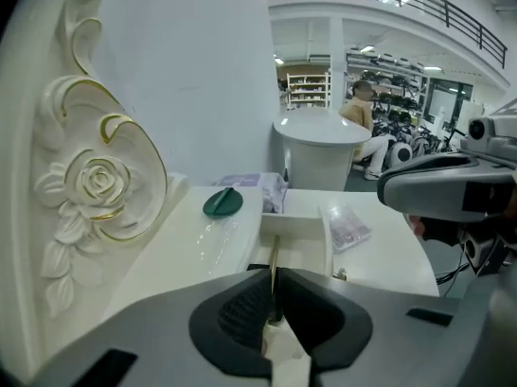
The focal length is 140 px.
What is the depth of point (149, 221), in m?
0.15
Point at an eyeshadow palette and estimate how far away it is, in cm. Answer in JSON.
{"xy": [348, 227], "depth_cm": 24.6}
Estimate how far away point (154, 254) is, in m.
0.14
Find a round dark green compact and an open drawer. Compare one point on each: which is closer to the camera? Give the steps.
Round dark green compact: at (223, 203), depth ≈ 17.9 cm
Open drawer: at (297, 231), depth ≈ 21.7 cm
Comparison: 17.9 < 21.7
Answer: round dark green compact
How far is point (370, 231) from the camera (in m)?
0.24
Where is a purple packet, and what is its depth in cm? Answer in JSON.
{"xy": [273, 192], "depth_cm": 26.0}
